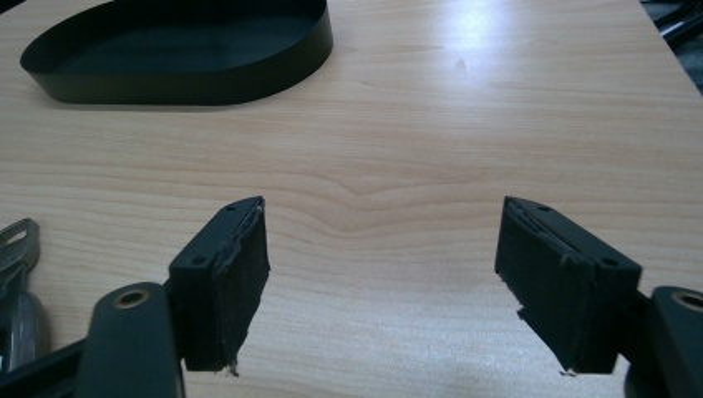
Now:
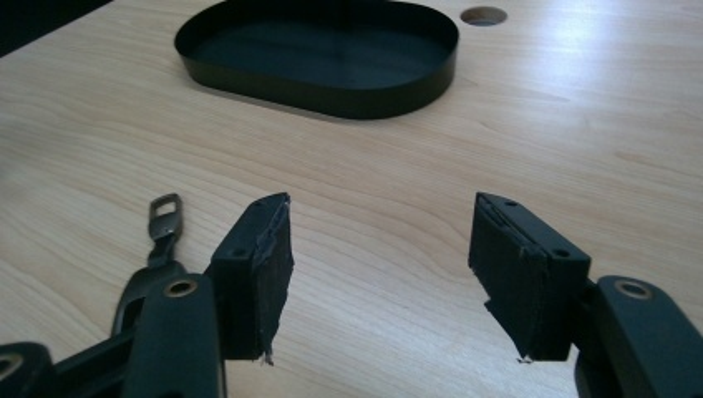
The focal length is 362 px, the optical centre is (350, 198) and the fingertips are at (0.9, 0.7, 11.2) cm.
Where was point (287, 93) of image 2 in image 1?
[156, 90]
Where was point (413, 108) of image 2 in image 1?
[294, 82]
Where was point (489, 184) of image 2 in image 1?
[375, 136]
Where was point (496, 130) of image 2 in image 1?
[378, 86]
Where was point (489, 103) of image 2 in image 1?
[369, 63]
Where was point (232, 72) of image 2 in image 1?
[91, 78]
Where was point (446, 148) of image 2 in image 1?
[330, 112]
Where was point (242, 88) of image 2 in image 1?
[108, 96]
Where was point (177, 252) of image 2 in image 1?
[31, 281]
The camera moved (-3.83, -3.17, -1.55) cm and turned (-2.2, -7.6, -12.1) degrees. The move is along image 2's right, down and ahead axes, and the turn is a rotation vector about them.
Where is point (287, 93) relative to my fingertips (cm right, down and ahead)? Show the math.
Match in image 1: (156, 90)
Lens distortion: small
Corrected for the turn = (156, 90) rotated by (2.2, 7.6, 12.1) degrees = (238, 49)
Disparity in x = 238 - 287 = -49 px
Pixels from centre = 238 - 350 = -112 px
Depth = (focal length × move right - pixels from centre × move ahead) / disparity = (362 × (-3.83) - (-112) × (-1.55)) / (-49) = (-1386.46 - 173.6) / (-49) = -1560.06 / (-49) = 31.8 cm
Right of the camera = (x - centre x) × depth / focal length = (287 - 350) × 31.8 / 362 = -5.5 cm
Down from the camera = (y - centre y) × depth / focal length = (93 - 198) × 31.8 / 362 = -9.2 cm
Offset = (right, down, depth) - fingertips = (-5.5, -9.2, 31.8) - (0.9, 0.7, 11.2) = (-6.4, -9.9, 20.6) cm
If I closed now, would that point be between the fingertips? no
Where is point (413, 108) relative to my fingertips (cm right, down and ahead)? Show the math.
Match in image 1: (294, 82)
Lens distortion: small
Corrected for the turn = (294, 82) rotated by (2.2, 7.6, 12.1) degrees = (369, 63)
Disparity in y = 63 - 108 = -45 px
Pixels from centre = 63 - 198 = -135 px
Depth = (focal length × move down - pixels from centre × move ahead) / disparity = (362 × (-3.17) - (-135) × (-1.55)) / (-45) = (-1147.54 - 209.25) / (-45) = -1356.79 / (-45) = 30.2 cm
Right of the camera = (x - centre x) × depth / focal length = (413 - 350) × 30.2 / 362 = 5.3 cm
Down from the camera = (y - centre y) × depth / focal length = (108 - 198) × 30.2 / 362 = -7.5 cm
Offset = (right, down, depth) - fingertips = (5.3, -7.5, 30.2) - (0.9, 0.7, 11.2) = (4.4, -8.2, 19.0) cm
If I closed now, would that point be between the fingertips? no
